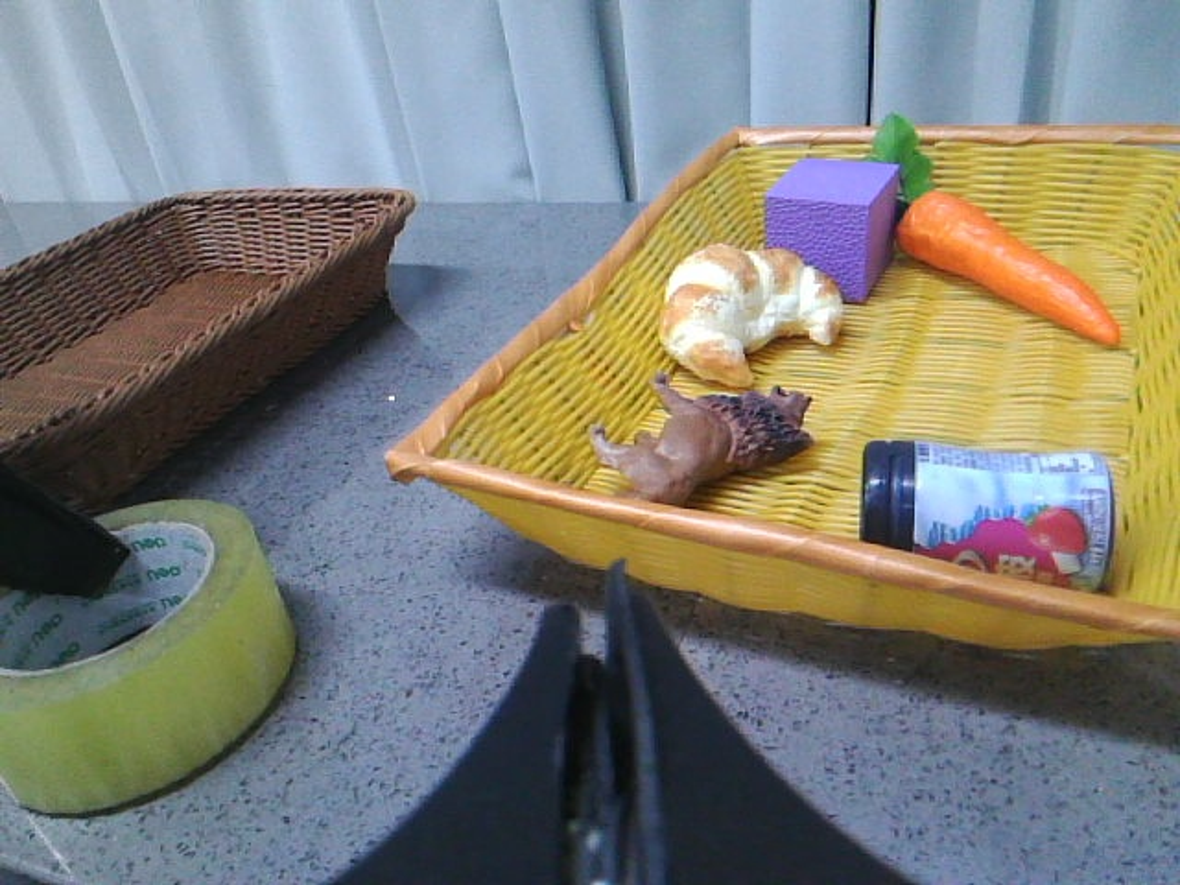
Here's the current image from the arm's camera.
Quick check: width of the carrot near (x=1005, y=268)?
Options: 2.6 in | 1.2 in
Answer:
1.2 in
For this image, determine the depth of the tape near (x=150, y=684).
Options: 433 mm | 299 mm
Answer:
299 mm
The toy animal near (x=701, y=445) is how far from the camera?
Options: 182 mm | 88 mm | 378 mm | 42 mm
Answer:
378 mm
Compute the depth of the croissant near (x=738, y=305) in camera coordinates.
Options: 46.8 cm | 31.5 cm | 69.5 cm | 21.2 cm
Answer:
46.8 cm
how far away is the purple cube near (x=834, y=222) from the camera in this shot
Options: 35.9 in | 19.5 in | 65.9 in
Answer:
19.5 in
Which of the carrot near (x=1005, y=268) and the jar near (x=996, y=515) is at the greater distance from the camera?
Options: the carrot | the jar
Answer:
the carrot
